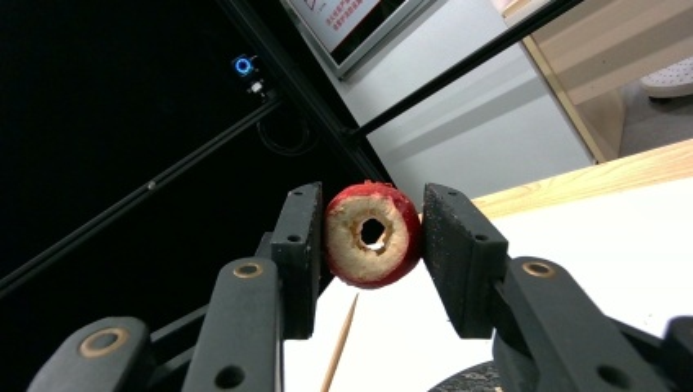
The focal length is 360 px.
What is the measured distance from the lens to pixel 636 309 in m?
0.23

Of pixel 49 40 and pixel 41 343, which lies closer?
pixel 41 343

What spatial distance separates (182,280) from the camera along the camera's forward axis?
1285 millimetres

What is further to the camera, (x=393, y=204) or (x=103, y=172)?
(x=103, y=172)

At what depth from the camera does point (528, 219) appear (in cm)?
38.4

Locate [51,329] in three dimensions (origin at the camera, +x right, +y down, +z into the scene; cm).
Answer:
(-86.9, 39.2, 104.2)

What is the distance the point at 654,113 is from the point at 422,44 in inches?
43.60

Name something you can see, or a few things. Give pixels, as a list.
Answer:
- red ring-shaped fruit slice (373, 234)

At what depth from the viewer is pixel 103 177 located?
1.20 metres

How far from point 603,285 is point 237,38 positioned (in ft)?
5.59

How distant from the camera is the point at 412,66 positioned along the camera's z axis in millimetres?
1601

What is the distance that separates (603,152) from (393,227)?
1.70m

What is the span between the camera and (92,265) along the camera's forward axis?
112.2 cm

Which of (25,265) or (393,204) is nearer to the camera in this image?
(393,204)

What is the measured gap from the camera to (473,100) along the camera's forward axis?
157.6 centimetres

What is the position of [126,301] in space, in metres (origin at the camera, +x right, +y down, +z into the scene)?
(-0.724, 0.347, 1.167)

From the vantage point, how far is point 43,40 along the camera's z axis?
1173mm

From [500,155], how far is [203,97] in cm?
134.5
